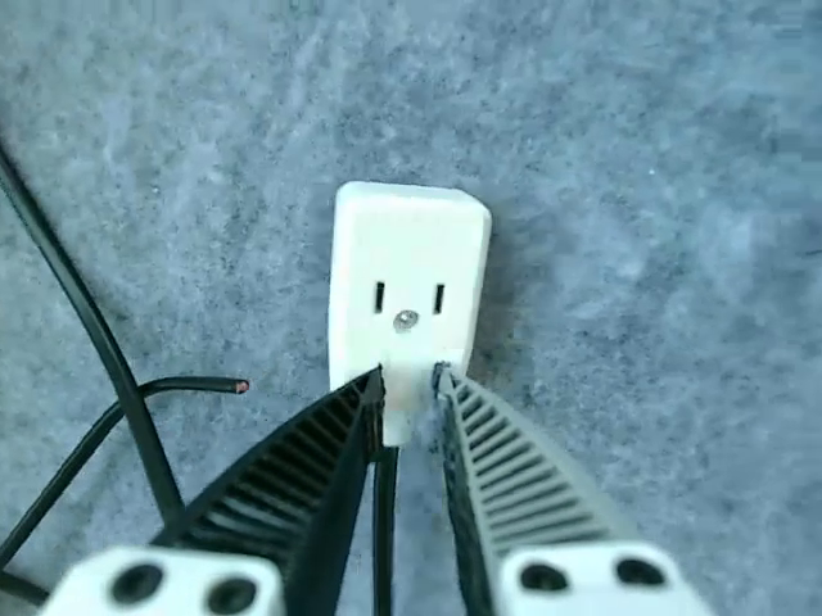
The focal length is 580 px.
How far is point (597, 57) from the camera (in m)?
0.094
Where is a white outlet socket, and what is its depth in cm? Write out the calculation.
Position in the image: (410, 289)
Edge pixels: (327, 310), (475, 322)
Apparent size = sqrt((475 - 327)^2 + (322 - 310)^2) = 148 px
Real size ≈ 2.8 cm
Distance from the camera = focal length * real size / apparent size = 580 * 2.8 / 148 = 11.0 cm
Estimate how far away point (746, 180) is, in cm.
9.7
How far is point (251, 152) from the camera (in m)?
0.106
